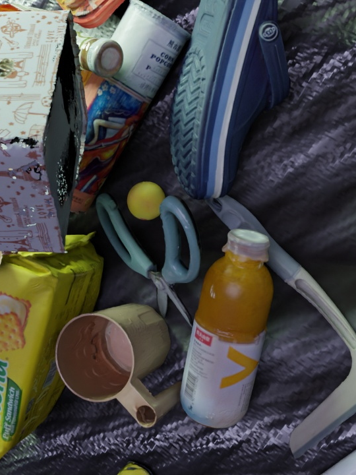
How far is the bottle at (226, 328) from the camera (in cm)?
56.6
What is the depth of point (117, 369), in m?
0.564
